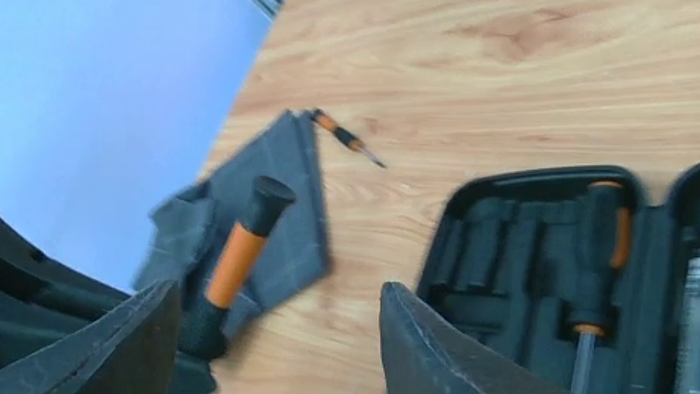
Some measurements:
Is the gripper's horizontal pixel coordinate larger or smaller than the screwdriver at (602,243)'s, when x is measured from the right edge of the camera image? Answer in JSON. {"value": "larger"}
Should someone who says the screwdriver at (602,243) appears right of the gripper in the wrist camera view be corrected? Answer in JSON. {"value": "no"}
